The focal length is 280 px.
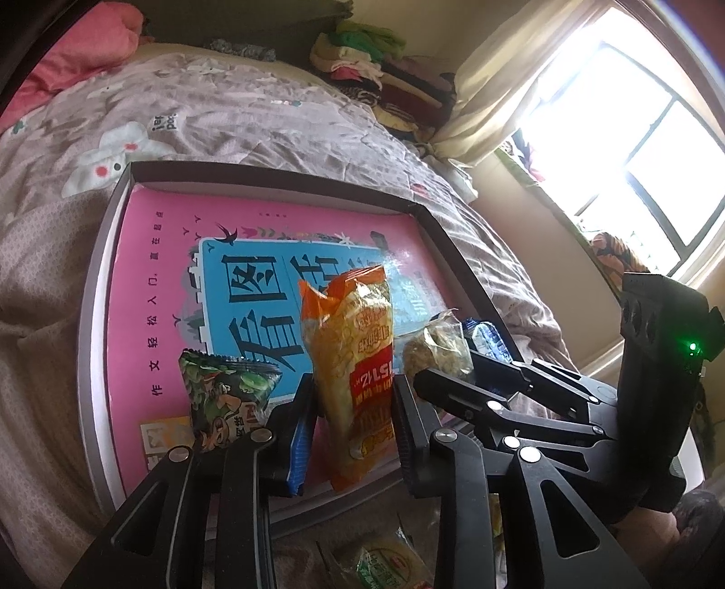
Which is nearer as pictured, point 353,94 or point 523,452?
point 523,452

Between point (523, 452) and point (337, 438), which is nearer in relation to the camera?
point (523, 452)

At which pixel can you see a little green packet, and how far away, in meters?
(223, 398), 0.093 meters

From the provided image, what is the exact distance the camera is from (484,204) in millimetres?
1603

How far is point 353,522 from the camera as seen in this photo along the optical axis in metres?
0.112

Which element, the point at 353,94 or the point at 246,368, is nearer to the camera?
the point at 246,368

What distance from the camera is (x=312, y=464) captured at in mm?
122

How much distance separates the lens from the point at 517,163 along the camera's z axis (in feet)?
4.628

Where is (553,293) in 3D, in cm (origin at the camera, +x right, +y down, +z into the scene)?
(114.9, -9.6, 134.0)

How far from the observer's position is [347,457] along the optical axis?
0.106m

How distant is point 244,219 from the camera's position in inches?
7.53

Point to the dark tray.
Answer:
(97, 317)

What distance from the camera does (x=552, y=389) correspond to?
0.144m

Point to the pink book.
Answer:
(150, 271)

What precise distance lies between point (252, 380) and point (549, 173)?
2.530 m

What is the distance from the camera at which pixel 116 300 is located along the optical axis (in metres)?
0.109

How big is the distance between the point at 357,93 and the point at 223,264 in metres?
1.522

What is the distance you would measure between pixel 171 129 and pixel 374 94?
148.5 cm

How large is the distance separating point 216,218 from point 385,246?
15.5 centimetres

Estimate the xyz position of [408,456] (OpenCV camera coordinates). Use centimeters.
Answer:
(1.5, 4.3, 7.4)
